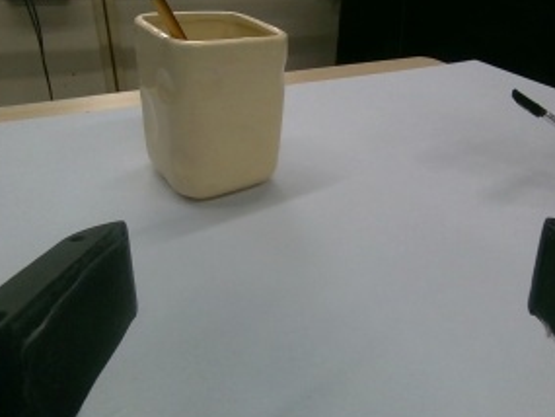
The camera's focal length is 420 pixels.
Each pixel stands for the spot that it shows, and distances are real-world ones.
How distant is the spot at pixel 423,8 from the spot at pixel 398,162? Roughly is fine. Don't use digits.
one hundred twenty-seven centimetres

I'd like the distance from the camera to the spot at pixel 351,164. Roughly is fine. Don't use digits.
thirty-seven centimetres

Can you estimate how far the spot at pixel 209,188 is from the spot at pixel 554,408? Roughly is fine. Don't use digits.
twenty-three centimetres

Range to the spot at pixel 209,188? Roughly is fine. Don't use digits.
twenty-nine centimetres

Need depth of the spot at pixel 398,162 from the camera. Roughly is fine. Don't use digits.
thirty-seven centimetres

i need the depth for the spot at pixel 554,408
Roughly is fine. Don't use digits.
nineteen centimetres

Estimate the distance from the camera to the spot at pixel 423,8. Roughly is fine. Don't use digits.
one hundred forty-one centimetres

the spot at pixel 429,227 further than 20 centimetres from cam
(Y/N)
Y

